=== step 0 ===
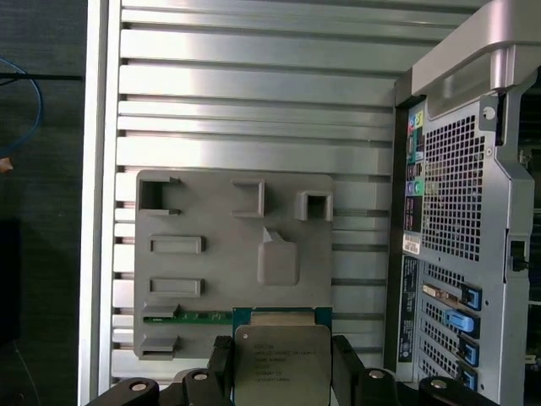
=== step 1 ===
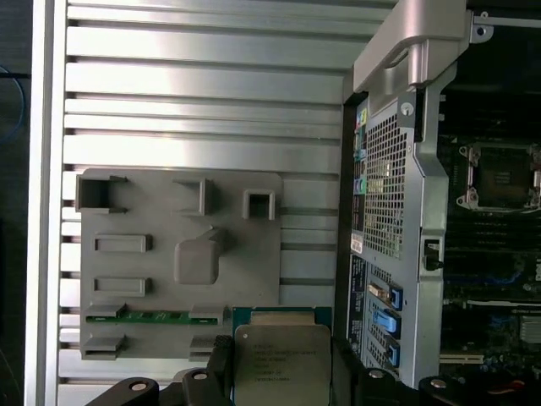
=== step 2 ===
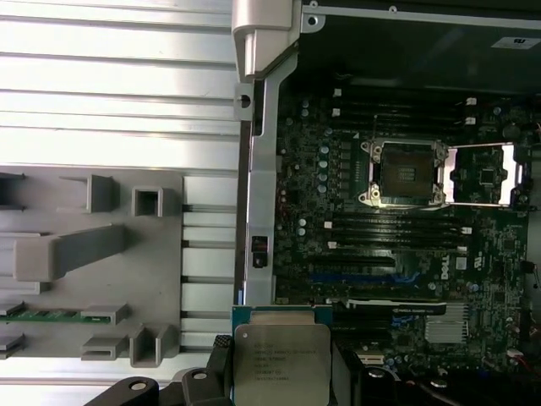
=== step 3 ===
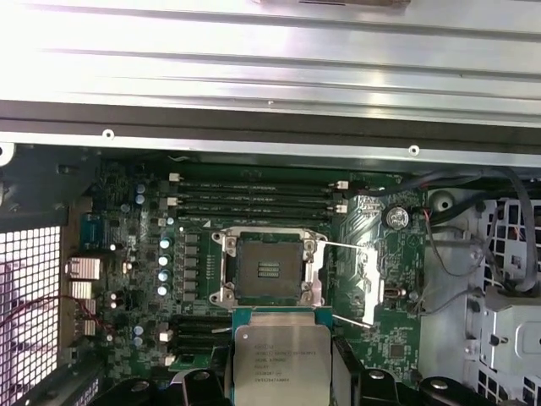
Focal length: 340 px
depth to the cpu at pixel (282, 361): 141 millimeters
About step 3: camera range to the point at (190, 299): 292 millimeters
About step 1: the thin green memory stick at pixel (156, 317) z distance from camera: 352 millimeters
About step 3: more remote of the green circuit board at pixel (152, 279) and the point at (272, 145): the green circuit board at pixel (152, 279)
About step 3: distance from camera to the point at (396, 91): 326 millimeters
